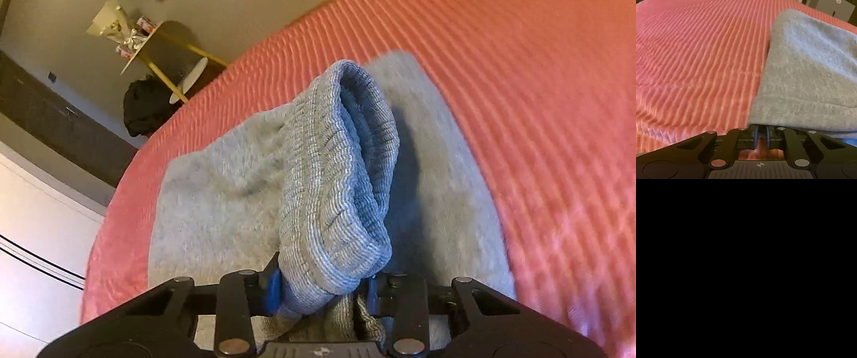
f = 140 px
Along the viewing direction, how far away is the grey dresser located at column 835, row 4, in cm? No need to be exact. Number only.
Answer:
99
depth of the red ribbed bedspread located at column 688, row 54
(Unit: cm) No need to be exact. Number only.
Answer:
24
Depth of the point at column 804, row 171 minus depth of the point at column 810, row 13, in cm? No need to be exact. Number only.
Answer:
-36
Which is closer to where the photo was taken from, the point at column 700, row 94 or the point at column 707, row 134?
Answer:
point at column 707, row 134
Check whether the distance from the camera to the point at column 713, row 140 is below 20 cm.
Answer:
yes
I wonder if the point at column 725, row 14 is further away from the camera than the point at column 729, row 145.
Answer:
yes
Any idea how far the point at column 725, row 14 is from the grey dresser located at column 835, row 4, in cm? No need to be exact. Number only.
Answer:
127
